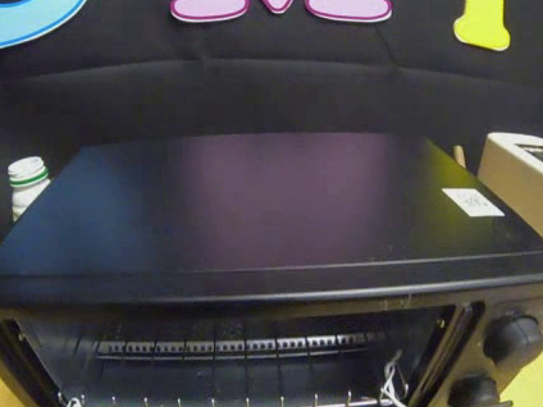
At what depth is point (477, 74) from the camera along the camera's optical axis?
2.496 ft

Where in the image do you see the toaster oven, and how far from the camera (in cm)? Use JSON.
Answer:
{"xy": [264, 288], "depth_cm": 17.4}

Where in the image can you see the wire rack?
(237, 347)

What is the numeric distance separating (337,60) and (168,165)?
49.5 centimetres

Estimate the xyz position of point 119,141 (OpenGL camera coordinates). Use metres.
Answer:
(-0.252, 0.126, -0.671)

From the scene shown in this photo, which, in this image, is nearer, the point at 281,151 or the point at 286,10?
the point at 281,151

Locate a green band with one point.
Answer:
(26, 182)

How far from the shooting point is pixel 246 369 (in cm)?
30.3

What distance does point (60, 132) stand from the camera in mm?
633

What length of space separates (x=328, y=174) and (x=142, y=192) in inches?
4.92

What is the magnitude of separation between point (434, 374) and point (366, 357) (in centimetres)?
8.4

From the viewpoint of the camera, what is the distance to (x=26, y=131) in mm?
614

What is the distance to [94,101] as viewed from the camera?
2.048 feet

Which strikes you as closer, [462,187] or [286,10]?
[462,187]

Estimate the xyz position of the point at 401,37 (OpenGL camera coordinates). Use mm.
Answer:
(239, 351, -688)

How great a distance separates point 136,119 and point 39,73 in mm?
190

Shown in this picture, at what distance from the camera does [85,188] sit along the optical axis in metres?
0.28

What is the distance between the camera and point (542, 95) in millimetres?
824

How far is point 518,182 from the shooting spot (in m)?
0.48
